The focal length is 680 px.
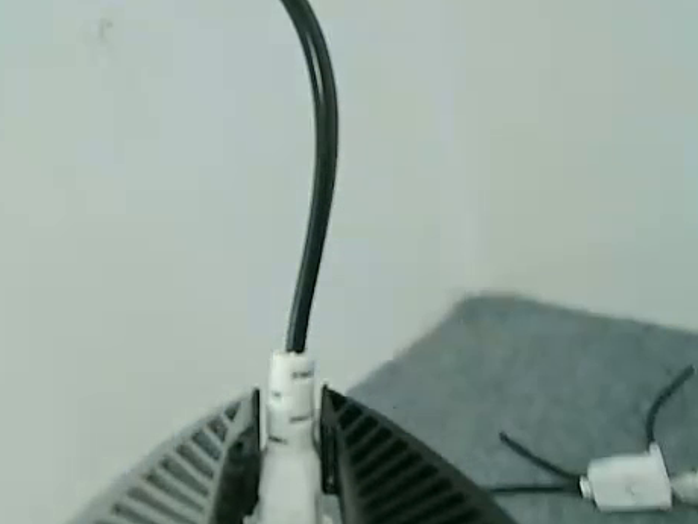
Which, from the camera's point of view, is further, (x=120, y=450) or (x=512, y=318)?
(x=512, y=318)

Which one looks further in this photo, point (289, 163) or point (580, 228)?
point (580, 228)

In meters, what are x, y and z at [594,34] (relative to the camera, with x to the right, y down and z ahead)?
(0.221, -0.205, 0.630)

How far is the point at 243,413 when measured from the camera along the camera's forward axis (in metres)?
0.116

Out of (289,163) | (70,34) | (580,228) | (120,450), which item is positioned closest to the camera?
(70,34)

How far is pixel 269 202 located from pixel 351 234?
0.112m

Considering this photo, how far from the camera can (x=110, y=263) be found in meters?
0.508

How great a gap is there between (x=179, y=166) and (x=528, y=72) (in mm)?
360

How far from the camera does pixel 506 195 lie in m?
0.767

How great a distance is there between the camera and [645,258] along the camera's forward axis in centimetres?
68.8

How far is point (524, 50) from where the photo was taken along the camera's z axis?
68.0cm

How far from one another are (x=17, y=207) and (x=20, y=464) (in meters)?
0.180

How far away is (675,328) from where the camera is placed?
0.671 meters

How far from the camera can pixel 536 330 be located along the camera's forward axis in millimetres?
716

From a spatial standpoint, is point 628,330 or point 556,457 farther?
point 628,330

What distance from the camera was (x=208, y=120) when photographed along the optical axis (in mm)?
555

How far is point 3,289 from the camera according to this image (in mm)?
455

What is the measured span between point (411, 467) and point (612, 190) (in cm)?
64.1

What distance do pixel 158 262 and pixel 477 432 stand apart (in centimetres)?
30.1

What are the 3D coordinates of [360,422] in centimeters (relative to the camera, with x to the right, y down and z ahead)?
(0.2, 2.7, 11.3)

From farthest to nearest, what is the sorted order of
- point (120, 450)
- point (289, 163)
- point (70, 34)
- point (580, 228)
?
point (580, 228) → point (289, 163) → point (120, 450) → point (70, 34)

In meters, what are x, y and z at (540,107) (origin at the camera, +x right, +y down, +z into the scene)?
(0.192, -0.154, 0.694)

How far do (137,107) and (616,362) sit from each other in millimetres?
474
